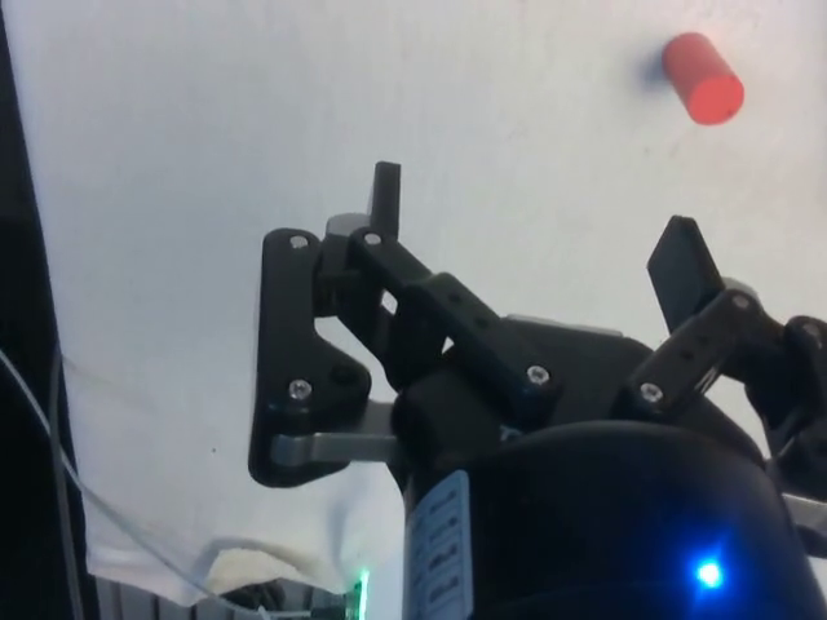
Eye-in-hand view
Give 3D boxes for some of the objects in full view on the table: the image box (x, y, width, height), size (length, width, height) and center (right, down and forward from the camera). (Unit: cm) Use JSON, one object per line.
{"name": "red cylinder", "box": [663, 32, 81, 93], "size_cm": [2.9, 2.8, 6.1], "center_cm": [15.3, -12.7, 42.9]}

